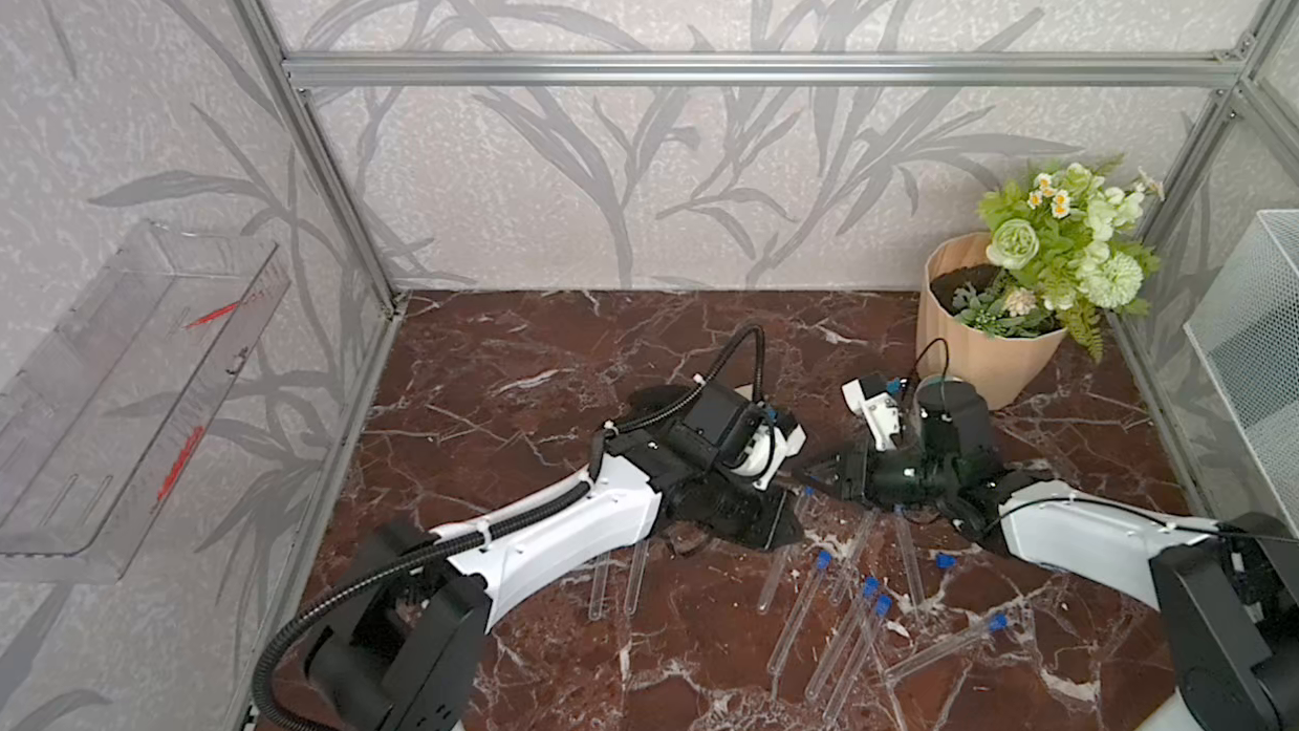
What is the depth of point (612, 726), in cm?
82.4
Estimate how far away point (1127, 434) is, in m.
1.063
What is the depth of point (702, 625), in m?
0.896
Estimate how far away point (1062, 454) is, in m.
1.045
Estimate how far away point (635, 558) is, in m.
0.938
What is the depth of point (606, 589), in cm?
91.4
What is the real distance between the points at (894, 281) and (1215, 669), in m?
0.859
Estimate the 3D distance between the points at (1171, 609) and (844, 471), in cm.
36.8
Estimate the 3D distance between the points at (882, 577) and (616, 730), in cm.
35.1
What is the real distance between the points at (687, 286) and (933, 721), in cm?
72.2
